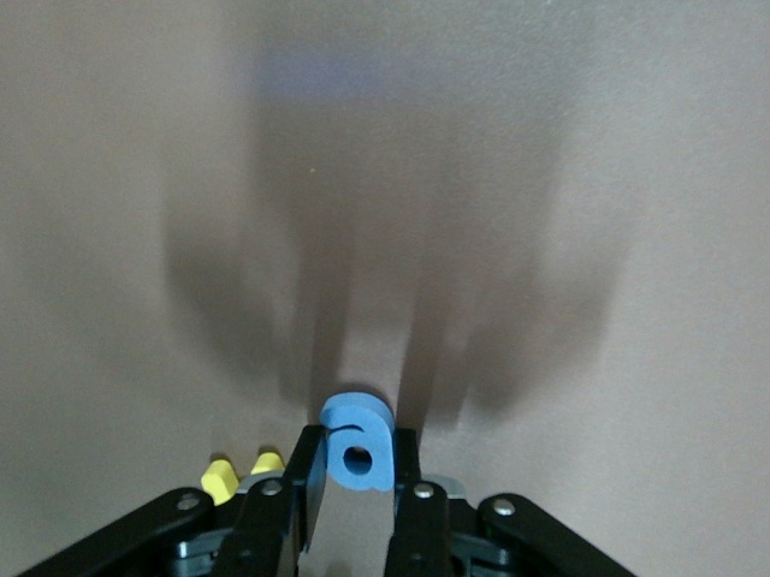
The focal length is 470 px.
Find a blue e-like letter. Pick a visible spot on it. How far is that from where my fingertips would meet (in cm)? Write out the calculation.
Where the fingertips would meet: pixel (359, 469), depth ≈ 16.4 cm
Blue e-like letter: pixel (357, 442), depth ≈ 15.1 cm
Ahead = object depth - fingertip depth = 15.1 - 16.4 = -1.3 cm
Right of the fingertips ≈ 0.0 cm
Down from the fingertips ≈ -1.4 cm
Straight-line distance = sqrt(ahead^2 + right^2 + down^2) = sqrt((-1.3)^2 + 0.0^2 + (-1.4)^2) = 1.9 cm
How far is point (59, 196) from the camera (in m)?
0.149
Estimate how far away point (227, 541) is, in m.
0.091
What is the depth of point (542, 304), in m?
0.138
